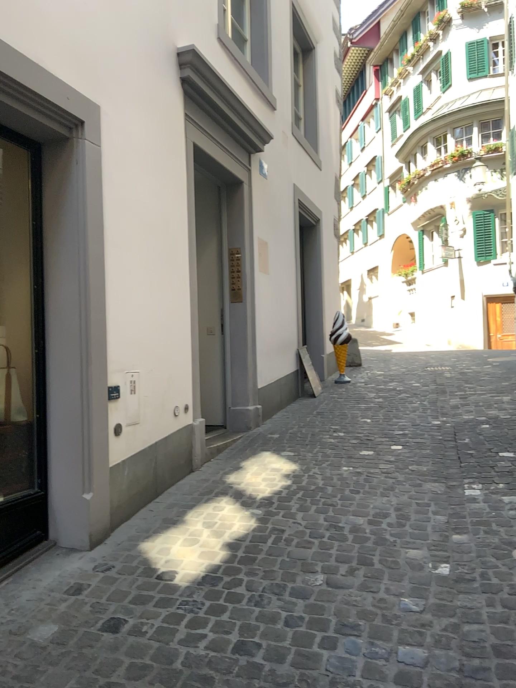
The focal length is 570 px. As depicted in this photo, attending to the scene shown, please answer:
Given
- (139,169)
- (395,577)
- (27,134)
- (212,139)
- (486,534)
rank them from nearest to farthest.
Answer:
1. (395,577)
2. (486,534)
3. (27,134)
4. (139,169)
5. (212,139)

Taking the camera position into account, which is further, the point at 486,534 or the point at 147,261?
the point at 147,261

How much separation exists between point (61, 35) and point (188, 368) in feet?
7.22

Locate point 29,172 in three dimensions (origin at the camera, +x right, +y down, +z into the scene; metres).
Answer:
(-1.27, -0.94, 3.17)

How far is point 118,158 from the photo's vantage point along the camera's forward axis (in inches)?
128

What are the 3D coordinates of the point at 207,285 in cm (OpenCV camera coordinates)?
(-45, -49, 493)

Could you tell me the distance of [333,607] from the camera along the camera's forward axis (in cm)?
224

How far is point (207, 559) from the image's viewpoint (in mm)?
2668

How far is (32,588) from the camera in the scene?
2467 millimetres

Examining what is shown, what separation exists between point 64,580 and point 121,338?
50.1 inches

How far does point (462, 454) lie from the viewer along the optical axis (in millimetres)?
4102

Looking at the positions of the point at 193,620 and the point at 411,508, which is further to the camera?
the point at 411,508

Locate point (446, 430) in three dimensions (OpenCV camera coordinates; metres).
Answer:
(1.56, 0.74, 4.80)

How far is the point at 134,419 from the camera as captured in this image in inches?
132

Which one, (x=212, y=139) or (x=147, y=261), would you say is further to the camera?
(x=212, y=139)

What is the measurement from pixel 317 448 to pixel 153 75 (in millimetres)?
2879

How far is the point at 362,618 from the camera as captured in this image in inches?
85.2

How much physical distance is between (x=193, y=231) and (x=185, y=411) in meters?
1.35

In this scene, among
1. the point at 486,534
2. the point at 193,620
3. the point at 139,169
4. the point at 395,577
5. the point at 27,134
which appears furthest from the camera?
the point at 139,169

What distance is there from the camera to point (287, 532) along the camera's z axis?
2928 mm

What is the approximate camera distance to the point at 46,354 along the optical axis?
116 inches

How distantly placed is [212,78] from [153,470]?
300 cm

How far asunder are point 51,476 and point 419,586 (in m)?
1.83
